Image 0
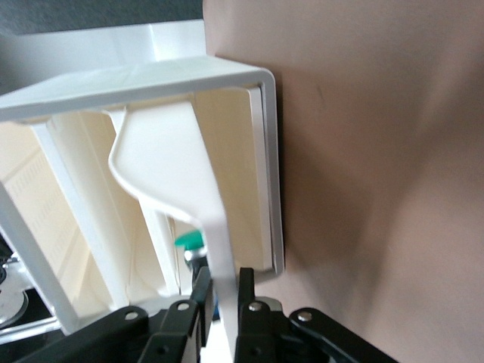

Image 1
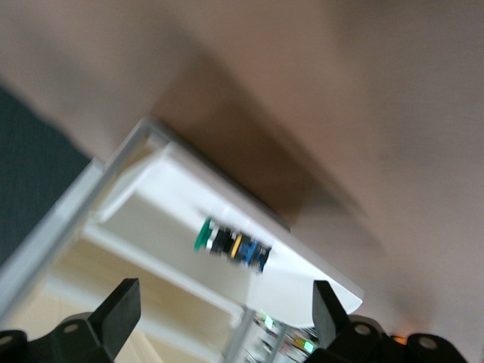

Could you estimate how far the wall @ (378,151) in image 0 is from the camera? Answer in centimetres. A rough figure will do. approx. 17 cm
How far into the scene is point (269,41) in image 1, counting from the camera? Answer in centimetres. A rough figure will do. approx. 19 cm
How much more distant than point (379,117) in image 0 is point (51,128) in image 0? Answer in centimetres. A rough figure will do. approx. 10 cm
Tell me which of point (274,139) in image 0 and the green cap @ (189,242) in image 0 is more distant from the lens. point (274,139) in image 0
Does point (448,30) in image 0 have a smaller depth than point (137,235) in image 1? yep
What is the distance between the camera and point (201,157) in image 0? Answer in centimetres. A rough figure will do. approx. 17 cm
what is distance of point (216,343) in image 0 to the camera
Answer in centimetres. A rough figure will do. approx. 15 cm
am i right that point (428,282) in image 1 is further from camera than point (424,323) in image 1 nope
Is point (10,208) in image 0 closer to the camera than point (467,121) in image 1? nope
